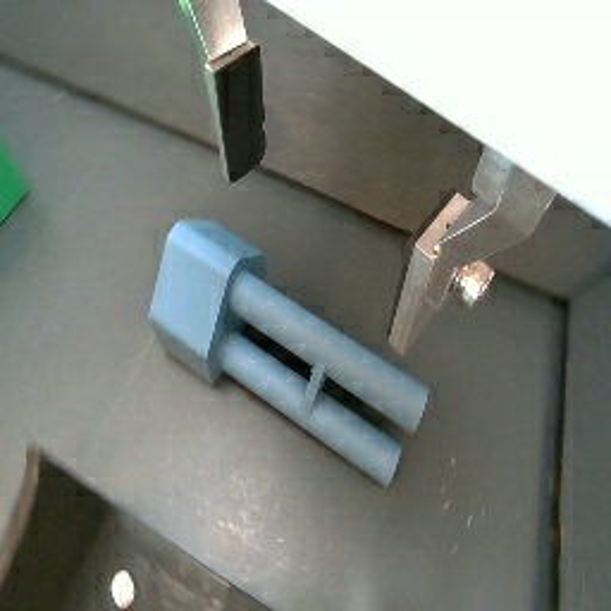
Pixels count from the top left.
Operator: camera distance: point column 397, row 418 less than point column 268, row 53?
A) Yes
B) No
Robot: A
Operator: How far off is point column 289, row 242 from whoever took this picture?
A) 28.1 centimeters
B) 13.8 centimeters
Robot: A
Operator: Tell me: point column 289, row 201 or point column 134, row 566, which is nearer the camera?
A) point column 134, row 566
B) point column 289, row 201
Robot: A
